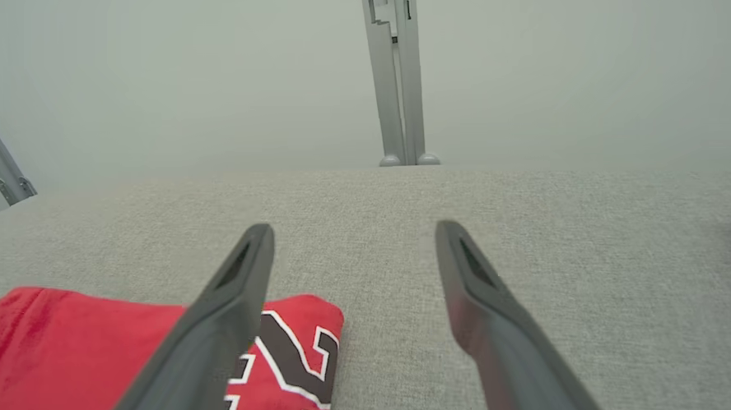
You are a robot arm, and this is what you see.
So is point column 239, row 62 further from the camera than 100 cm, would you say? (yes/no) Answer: no
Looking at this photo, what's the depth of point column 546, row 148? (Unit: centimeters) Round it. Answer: 68 cm
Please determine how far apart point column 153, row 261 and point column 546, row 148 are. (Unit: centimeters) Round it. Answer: 60 cm
